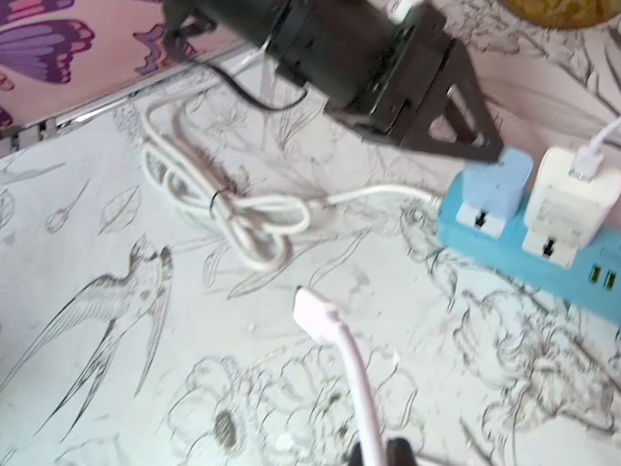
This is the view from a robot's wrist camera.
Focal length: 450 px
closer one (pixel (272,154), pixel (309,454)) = pixel (309,454)
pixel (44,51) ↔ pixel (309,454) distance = 47 cm
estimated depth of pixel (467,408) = 29 cm
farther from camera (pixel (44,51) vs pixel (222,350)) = pixel (44,51)
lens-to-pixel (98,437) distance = 35 cm
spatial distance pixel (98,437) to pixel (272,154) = 24 cm
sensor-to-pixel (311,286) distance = 36 cm
